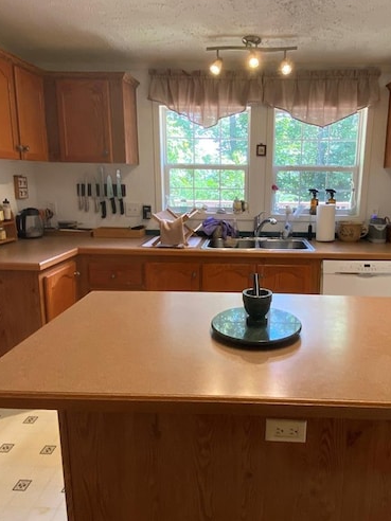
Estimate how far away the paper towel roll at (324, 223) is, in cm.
301.6
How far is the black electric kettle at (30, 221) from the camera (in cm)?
295.5
